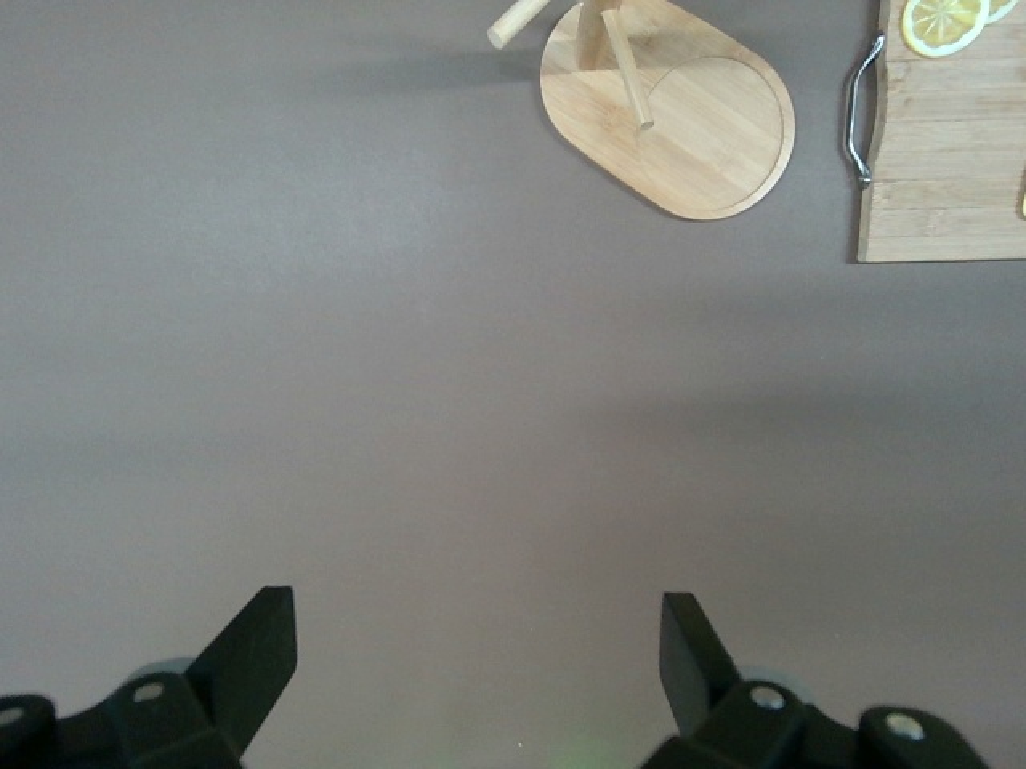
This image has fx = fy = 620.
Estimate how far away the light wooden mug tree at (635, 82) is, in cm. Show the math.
Physical span ≈ 21.9 cm
Edges: (555, 29), (778, 177)
Apparent span = √((778 − 555)² + (177 − 29)²) = 268 px
Depth = focal length × physical span / apparent span = 620 × 21.9 / 268 = 50.7 cm
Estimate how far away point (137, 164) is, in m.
0.535
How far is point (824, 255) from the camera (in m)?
0.534
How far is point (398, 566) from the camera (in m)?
0.612
